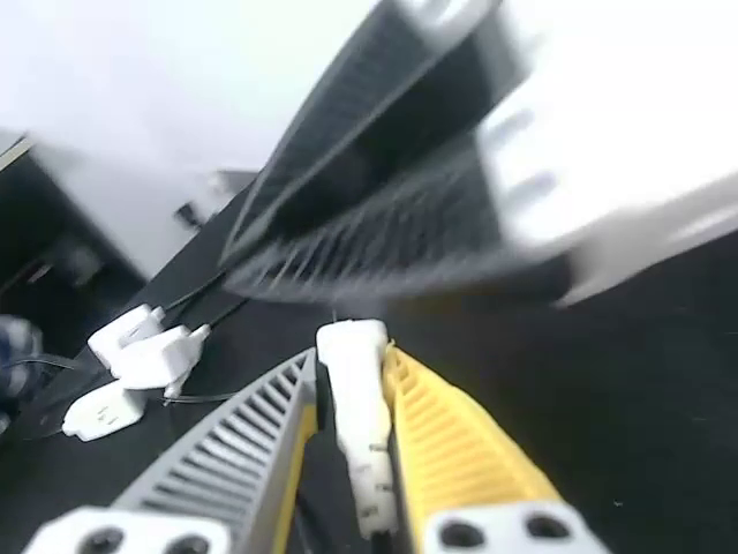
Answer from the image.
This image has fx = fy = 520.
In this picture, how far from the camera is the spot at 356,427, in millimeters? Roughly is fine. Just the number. 114
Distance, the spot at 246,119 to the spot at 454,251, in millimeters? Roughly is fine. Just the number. 1174
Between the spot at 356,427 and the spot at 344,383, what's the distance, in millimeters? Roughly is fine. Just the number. 10
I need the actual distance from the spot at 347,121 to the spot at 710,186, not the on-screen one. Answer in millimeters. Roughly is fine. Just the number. 73
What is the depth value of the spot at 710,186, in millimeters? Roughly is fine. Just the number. 62
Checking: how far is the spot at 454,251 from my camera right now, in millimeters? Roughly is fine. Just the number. 87
